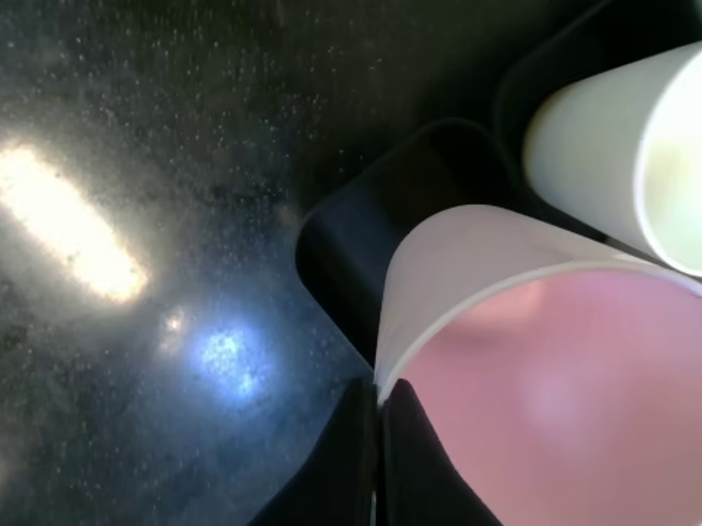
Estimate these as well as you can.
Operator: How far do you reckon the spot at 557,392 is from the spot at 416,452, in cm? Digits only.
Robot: 8.8
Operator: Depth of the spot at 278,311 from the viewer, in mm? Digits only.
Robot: 218
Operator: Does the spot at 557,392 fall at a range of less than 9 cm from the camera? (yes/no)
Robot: No
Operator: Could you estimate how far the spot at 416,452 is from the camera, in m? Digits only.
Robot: 0.071
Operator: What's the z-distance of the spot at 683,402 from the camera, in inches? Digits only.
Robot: 4.4
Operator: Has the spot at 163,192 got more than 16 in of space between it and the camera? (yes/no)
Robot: No
